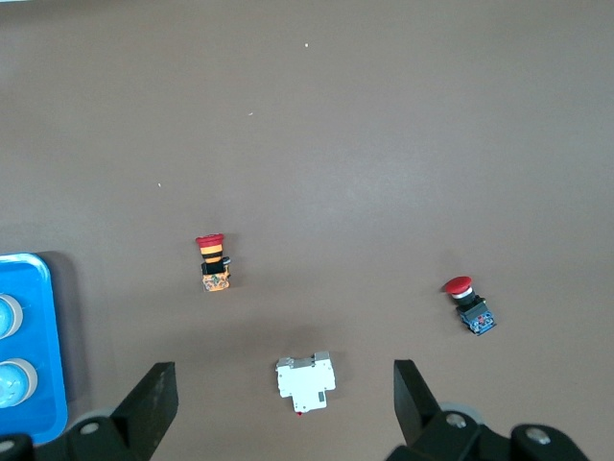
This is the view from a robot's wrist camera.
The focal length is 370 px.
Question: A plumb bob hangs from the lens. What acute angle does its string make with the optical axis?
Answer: About 1°

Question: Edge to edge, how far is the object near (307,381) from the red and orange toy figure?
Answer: About 0.13m

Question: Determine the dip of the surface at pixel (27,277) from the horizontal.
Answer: About 2°

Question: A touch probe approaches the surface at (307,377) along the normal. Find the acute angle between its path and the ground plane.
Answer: About 89°

